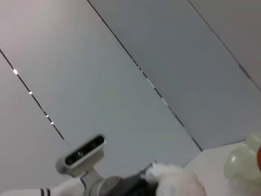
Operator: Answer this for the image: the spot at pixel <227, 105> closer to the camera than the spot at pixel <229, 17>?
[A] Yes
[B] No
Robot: B
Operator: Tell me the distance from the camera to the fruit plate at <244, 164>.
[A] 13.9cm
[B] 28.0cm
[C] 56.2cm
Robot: C
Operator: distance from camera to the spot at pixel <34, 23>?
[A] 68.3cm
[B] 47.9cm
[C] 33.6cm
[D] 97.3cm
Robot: D
